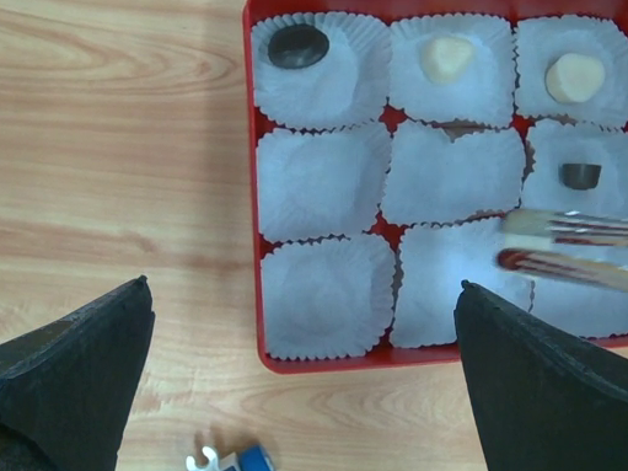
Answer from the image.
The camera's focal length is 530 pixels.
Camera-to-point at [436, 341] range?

Approx. 31.7cm.

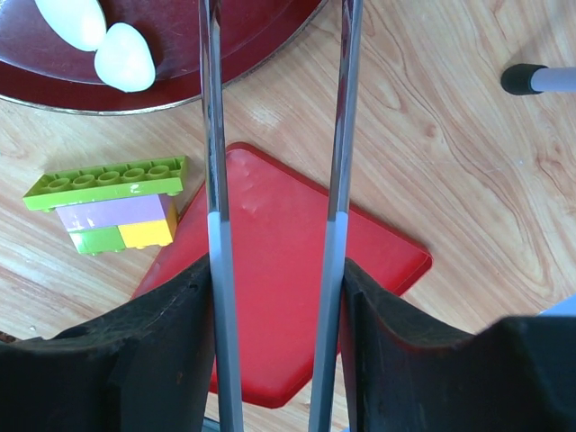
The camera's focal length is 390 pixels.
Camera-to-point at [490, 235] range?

Approx. 33.1cm.

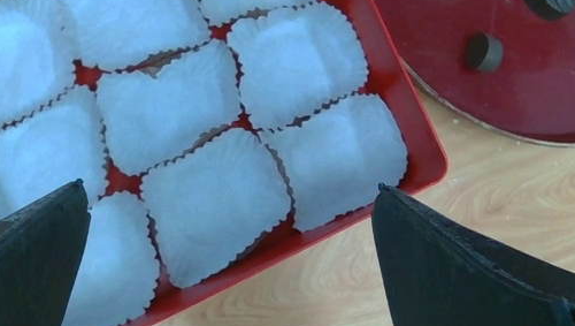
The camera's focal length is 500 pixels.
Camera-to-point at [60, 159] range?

Approx. 27.7cm.

